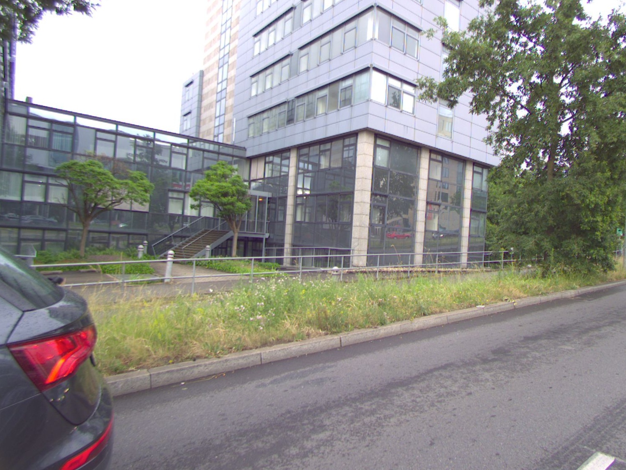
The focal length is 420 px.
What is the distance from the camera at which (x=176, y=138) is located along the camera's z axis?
32.4 meters

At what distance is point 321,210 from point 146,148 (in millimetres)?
13500

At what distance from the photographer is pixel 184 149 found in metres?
33.1

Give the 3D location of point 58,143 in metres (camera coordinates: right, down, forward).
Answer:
(-16.57, -5.73, 28.26)

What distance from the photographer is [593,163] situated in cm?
1207

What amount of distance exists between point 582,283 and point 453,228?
713 inches

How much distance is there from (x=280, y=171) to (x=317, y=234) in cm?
693

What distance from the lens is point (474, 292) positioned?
8.62 m

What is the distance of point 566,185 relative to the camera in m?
11.5

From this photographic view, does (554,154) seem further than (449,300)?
Yes

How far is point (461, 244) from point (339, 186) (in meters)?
10.4

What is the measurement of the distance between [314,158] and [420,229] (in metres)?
10.1

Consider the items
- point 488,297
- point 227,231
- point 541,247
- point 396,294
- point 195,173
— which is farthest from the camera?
point 195,173

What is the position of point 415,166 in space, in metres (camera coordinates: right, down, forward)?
(6.57, -4.24, 26.42)

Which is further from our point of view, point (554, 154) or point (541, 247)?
point (554, 154)

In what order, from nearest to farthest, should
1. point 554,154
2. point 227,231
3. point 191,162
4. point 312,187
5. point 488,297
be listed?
point 488,297, point 554,154, point 312,187, point 227,231, point 191,162

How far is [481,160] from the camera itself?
3029 centimetres

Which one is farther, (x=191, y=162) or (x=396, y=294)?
(x=191, y=162)

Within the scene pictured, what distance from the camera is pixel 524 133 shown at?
44.4 feet

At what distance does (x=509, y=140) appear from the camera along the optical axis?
13.5 m

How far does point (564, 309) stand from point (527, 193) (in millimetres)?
4899

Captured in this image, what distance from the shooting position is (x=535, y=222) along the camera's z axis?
39.4 ft

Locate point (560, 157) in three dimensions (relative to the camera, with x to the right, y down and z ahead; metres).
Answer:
(8.71, -2.63, 14.27)
